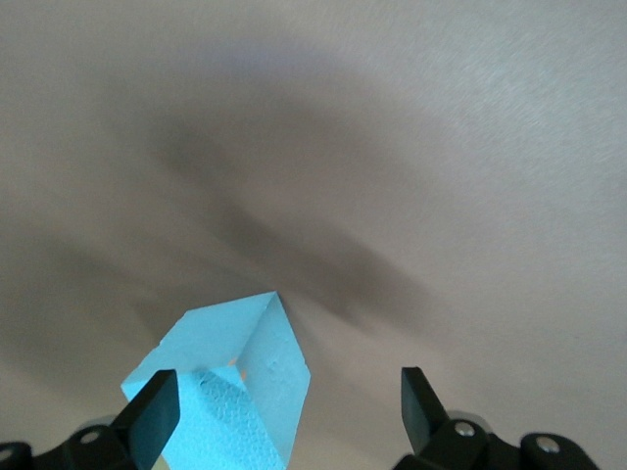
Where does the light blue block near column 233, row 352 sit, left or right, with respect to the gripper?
left

